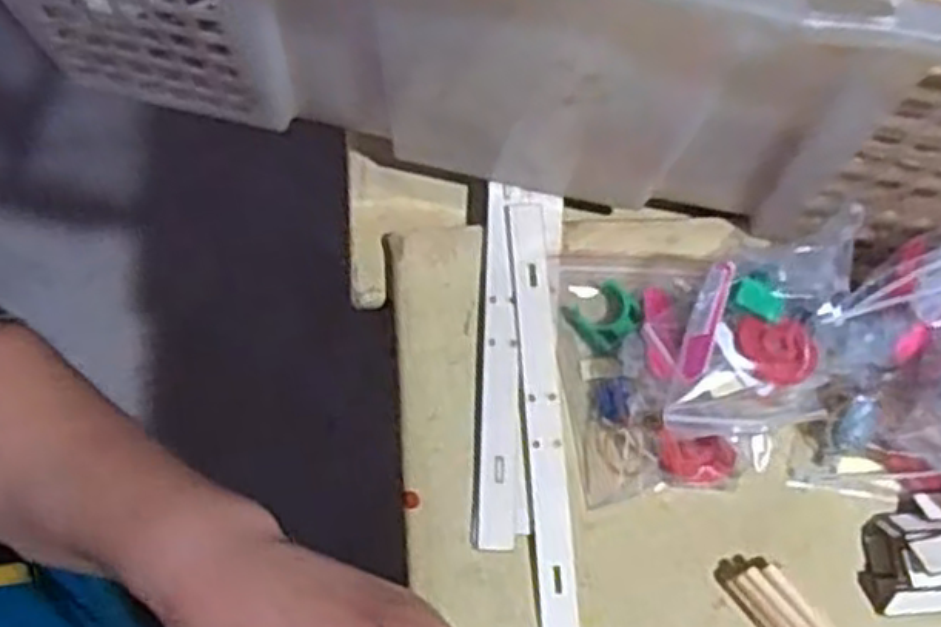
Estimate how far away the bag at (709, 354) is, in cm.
41.5
